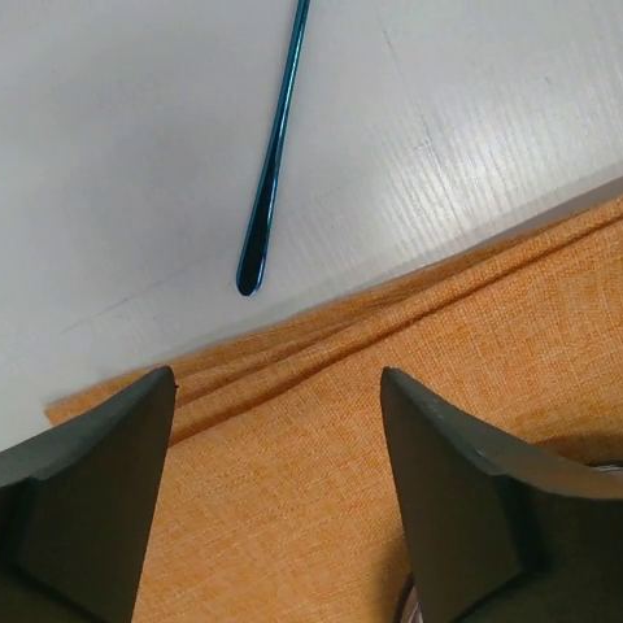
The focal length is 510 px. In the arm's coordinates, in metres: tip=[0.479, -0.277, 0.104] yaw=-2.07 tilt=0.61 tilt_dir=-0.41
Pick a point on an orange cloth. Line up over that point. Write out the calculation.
Orange cloth: pixel (553, 331)
Spot straight below the gripper: (290, 305)
Error right in the image ~ 0.113 m
Error up in the image ~ -0.008 m
Image right, in the arm's axes = (cos(yaw), sin(yaw)) = (cos(-2.07), sin(-2.07)) = (-0.479, -0.878)
Image up, in the arm's axes = (-sin(yaw), cos(yaw)) = (0.878, -0.479)
Move = error right * image right + error up * image up = 0.113 * (-0.479, -0.878) + (-0.008) * (0.878, -0.479) = (-0.061, -0.095) m
Target = tip + move = (0.479, -0.277) + (-0.061, -0.095) = (0.418, -0.372) m
Distance to move = sqrt((-0.061)**2 + (-0.095)**2) = 0.113 m
Lined up already (within 0.02 m)? 0.113 >= 0.02, so no
